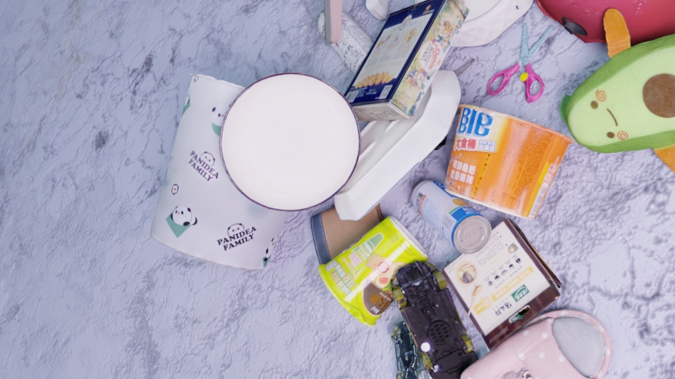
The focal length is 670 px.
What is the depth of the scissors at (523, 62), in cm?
94.8
